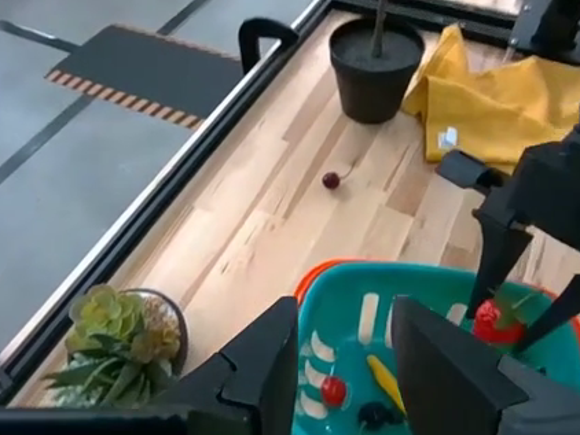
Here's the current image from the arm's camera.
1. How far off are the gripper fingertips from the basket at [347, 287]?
I'd put it at 287 mm.
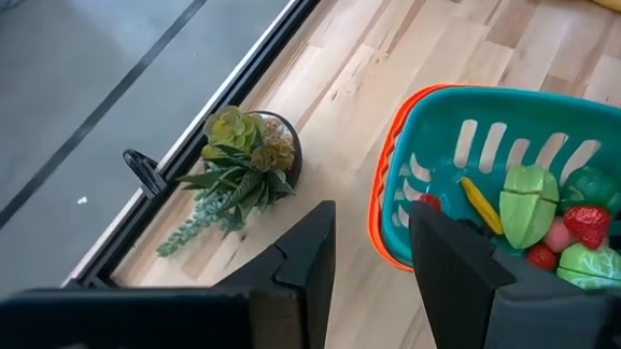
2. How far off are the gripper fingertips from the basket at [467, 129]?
I'd put it at 273 mm.
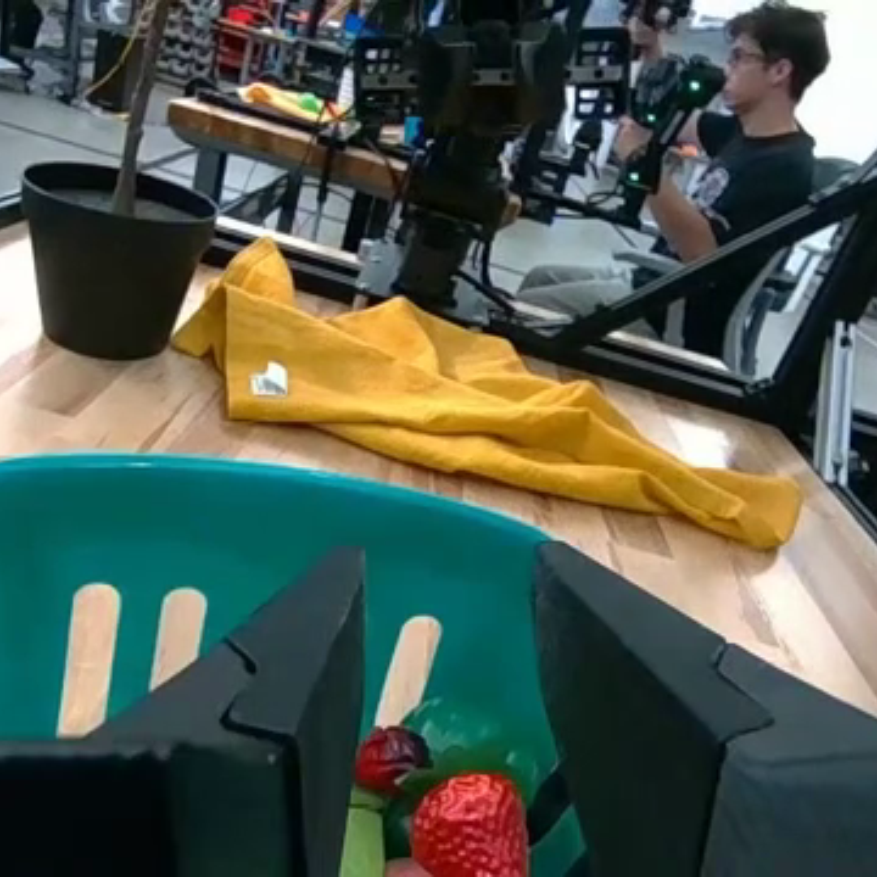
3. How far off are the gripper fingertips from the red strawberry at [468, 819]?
I'd put it at 122 mm.
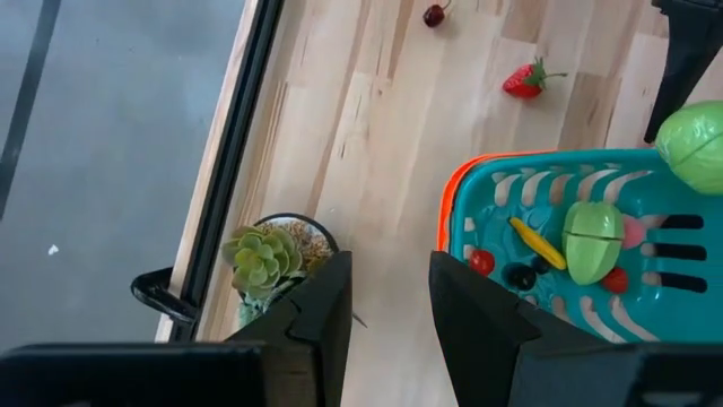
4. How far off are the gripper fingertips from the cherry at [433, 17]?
I'd put it at 344 mm.
